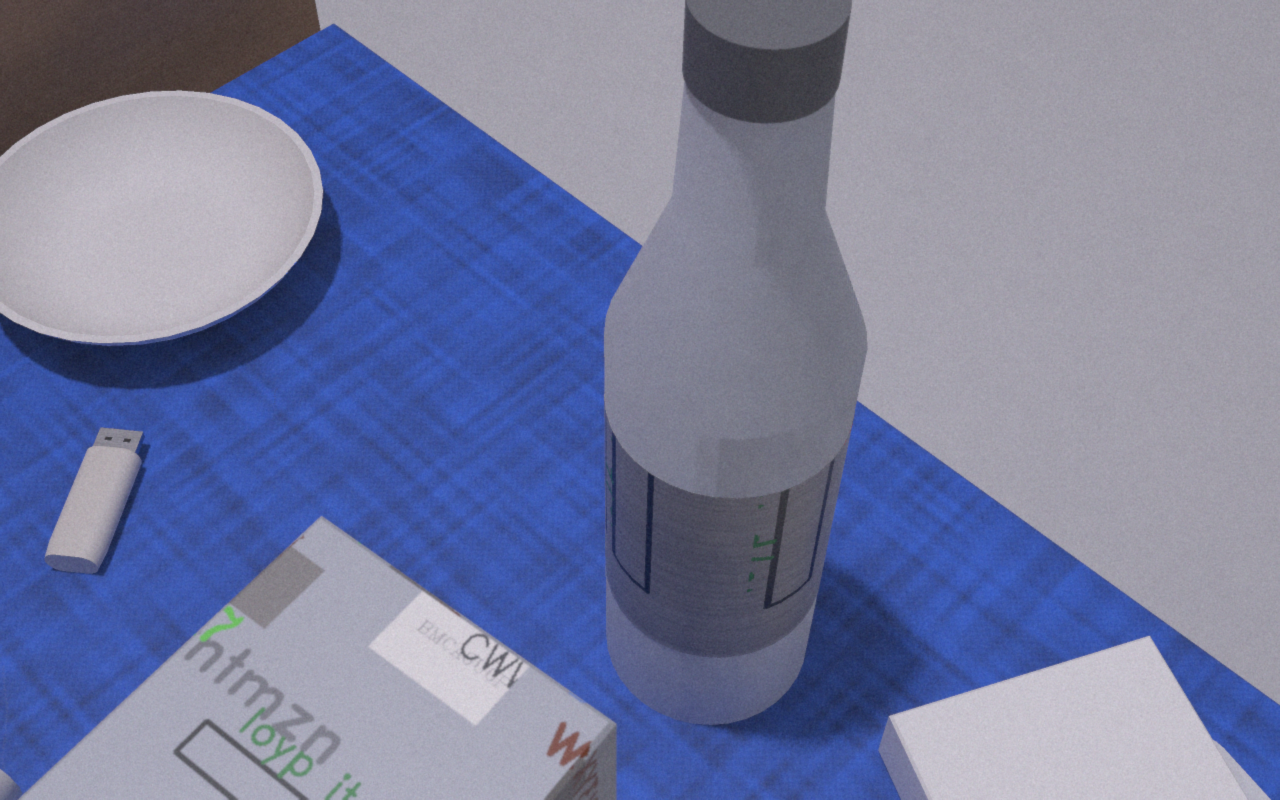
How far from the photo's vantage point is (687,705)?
0.430 m

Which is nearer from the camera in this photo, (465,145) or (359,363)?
(359,363)

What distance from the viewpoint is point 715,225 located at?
0.301m

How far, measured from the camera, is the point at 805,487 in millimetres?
353

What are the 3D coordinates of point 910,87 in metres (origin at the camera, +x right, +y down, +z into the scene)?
(0.339, -0.392, 1.913)

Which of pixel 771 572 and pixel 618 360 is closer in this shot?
pixel 618 360

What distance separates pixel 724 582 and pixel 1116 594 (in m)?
0.155

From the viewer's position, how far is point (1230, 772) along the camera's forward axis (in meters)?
0.406

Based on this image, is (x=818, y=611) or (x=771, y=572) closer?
(x=771, y=572)

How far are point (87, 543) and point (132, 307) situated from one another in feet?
0.330

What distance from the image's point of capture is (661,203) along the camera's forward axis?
178.0 cm

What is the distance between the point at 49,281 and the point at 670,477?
288 millimetres

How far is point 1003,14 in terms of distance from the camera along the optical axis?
200.6 centimetres

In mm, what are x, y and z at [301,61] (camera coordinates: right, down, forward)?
(-136, -136, 615)

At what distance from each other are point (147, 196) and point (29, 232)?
0.142 feet

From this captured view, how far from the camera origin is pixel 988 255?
1.736 metres

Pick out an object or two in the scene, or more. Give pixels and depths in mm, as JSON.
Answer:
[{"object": "bowl", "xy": [151, 216], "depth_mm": 554}]

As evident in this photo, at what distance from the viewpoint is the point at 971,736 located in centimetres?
41.1
